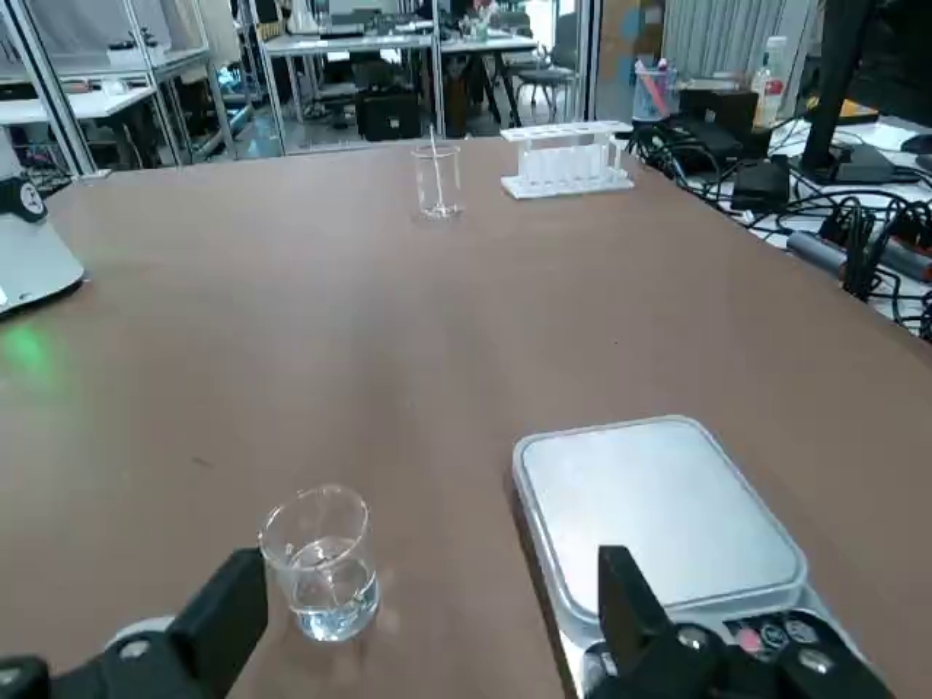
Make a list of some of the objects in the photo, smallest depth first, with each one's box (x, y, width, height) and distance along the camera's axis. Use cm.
- silver digital scale: [514, 416, 344, 282], 33.1 cm
- clear glass cup: [259, 485, 121, 157], 33.9 cm
- black power adapter: [731, 162, 58, 52], 90.2 cm
- clear glass cup: [412, 144, 50, 76], 91.5 cm
- black computer monitor: [795, 0, 137, 185], 97.1 cm
- white test tube rack: [501, 121, 132, 79], 97.5 cm
- clear plastic bottle: [751, 36, 35, 91], 126.7 cm

